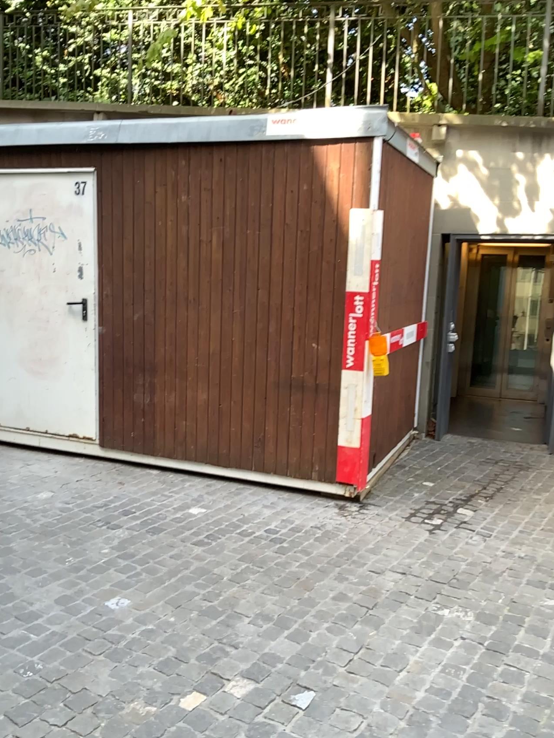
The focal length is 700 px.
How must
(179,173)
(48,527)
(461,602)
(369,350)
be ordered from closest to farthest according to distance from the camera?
1. (461,602)
2. (48,527)
3. (369,350)
4. (179,173)

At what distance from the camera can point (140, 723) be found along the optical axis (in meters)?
2.32

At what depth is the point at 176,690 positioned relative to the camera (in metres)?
2.50

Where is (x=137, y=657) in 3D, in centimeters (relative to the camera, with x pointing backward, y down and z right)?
(-269, 112, -54)

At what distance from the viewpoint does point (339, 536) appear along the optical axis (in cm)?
399

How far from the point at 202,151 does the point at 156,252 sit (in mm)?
755

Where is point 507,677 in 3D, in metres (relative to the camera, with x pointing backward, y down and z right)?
(-2.66, 1.18, 0.88)

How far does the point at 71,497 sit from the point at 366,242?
2.50 m

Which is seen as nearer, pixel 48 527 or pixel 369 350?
pixel 48 527

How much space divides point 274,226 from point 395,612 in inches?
99.6

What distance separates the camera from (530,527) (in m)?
4.26

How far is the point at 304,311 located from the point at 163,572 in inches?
75.8

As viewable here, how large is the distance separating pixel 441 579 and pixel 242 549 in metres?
1.05

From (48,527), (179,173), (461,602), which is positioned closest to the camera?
(461,602)

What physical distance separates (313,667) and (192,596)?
759 mm

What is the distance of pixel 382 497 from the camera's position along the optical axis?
4709 millimetres

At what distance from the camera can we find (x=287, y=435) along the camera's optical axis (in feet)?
15.5

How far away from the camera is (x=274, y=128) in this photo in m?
4.46

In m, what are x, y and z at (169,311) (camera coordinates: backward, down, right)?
(-4.91, -0.41, -0.75)

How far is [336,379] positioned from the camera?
14.8 feet

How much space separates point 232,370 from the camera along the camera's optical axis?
479 centimetres
